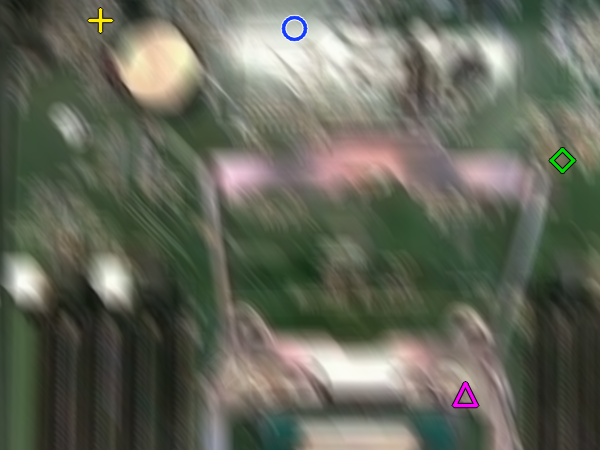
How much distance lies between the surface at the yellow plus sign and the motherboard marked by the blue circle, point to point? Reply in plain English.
My estimate is 2.0 inches.
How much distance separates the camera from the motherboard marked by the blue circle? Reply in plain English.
The depth is 6.6 inches.
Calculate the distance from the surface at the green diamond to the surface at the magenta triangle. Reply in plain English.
They're about 2.5 inches apart.
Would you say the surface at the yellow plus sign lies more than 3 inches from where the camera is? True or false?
true
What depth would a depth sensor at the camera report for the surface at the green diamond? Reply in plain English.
I'd estimate 6.3 inches.
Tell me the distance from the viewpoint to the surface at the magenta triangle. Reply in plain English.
The surface at the magenta triangle sits about 6.1 inches away.
